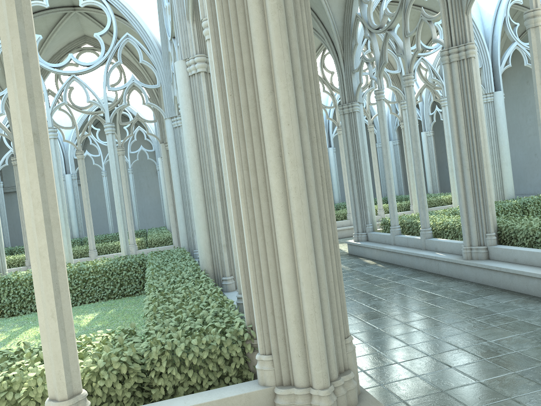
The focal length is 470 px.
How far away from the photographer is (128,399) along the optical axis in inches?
136

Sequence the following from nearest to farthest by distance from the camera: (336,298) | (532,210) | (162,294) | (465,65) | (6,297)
1. (336,298)
2. (162,294)
3. (465,65)
4. (6,297)
5. (532,210)

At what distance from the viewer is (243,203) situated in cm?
335

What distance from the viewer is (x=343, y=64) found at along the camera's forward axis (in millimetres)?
12532

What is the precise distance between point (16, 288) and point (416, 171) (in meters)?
8.74

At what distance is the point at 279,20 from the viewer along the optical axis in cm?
313

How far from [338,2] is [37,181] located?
10.8 meters

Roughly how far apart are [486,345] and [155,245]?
12.9 meters

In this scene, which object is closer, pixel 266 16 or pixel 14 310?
pixel 266 16

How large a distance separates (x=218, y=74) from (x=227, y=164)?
0.72 metres

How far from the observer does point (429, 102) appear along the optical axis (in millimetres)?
23303

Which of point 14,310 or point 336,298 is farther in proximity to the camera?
point 14,310

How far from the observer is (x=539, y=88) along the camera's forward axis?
21.8 feet

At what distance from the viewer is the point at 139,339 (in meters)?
3.90

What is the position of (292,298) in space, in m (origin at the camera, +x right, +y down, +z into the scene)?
(0.15, 0.66, 3.23)

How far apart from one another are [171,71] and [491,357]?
869 cm

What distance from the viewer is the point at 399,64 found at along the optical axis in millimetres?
13039

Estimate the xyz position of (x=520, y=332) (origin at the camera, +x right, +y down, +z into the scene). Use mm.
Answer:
(2884, 1492, 5413)

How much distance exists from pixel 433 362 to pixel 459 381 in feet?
1.65

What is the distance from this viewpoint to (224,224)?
22.7 feet

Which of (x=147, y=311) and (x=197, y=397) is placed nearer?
(x=197, y=397)

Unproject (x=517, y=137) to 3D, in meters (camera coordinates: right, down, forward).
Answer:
(12.41, -3.28, 23.54)

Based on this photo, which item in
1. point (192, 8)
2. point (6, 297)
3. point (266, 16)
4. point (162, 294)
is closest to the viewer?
point (266, 16)
